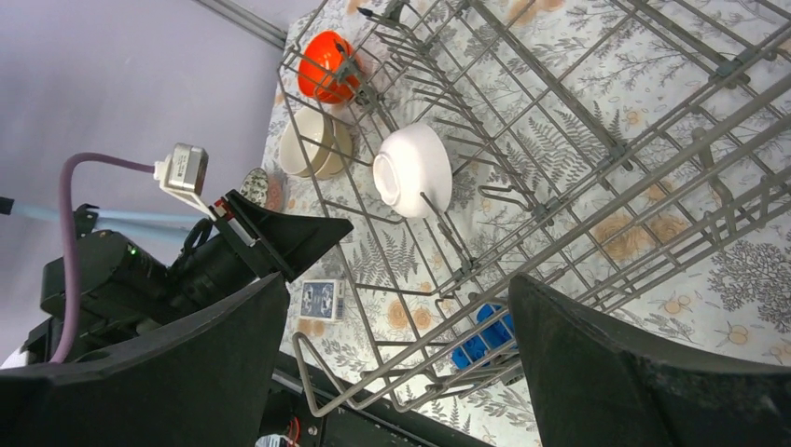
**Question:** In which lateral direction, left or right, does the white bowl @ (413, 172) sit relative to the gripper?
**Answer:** right

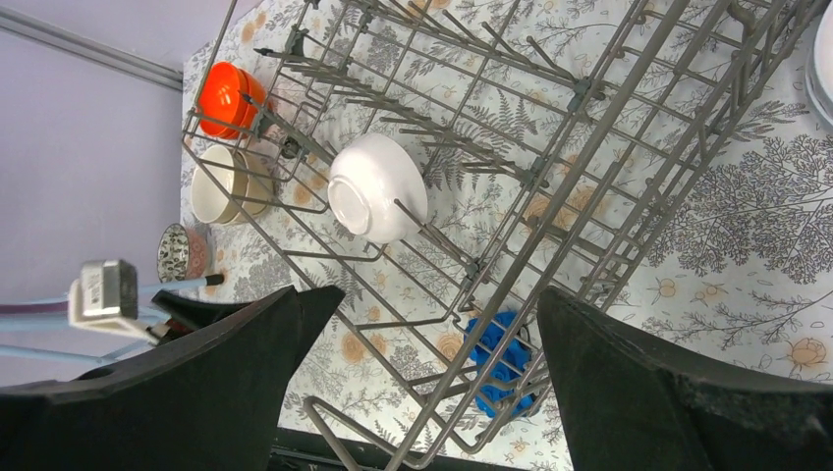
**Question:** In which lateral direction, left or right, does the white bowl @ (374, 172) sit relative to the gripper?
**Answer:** left

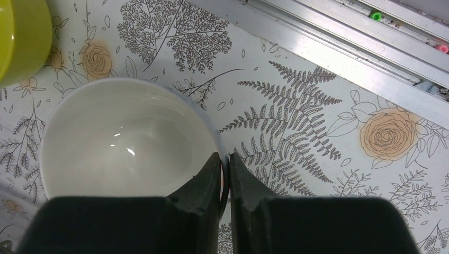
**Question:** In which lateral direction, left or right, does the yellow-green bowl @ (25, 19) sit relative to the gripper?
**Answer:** left

